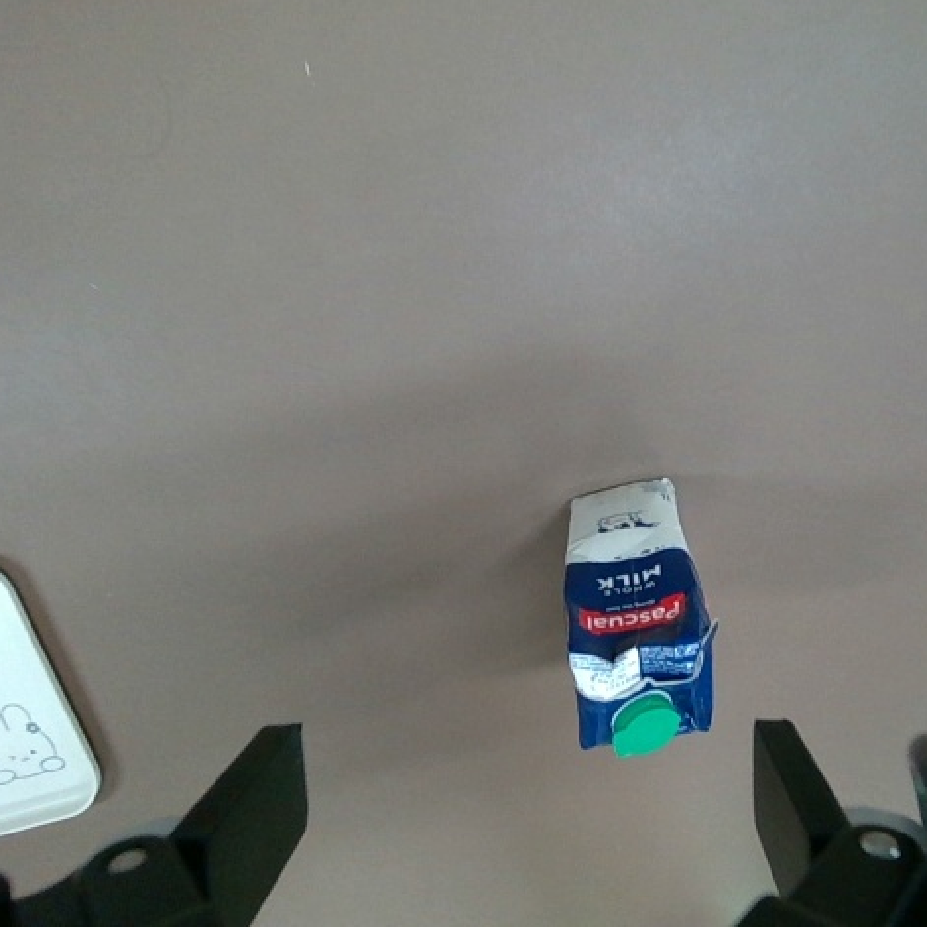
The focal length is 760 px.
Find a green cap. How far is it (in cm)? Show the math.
Pixel: (646, 721)
Edges: (612, 741), (676, 710)
Size in pixels = √((676 - 612)² + (741 - 710)²) = 71 px
True size ≈ 3.4 cm
Depth = focal length · true size / size in pixels = 760 · 3.4 / 71 = 36.4 cm
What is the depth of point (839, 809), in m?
0.12
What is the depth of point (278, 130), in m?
0.49
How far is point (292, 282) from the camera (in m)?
0.51
